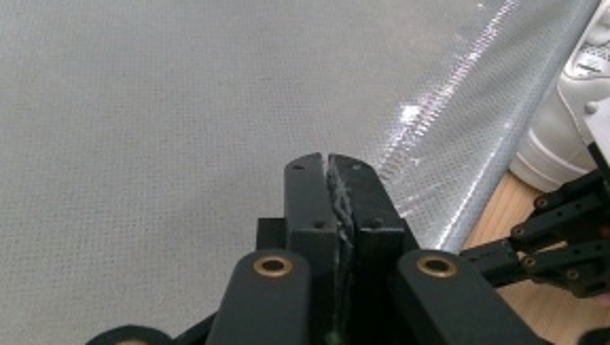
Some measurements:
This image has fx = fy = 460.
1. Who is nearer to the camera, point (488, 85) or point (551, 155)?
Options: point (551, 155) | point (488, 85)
point (488, 85)
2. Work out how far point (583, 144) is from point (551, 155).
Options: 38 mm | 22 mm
22 mm
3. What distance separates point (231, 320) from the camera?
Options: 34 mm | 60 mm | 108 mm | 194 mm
60 mm
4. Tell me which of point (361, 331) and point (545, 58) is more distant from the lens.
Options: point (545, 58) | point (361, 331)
point (545, 58)
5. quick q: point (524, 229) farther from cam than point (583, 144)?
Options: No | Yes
No
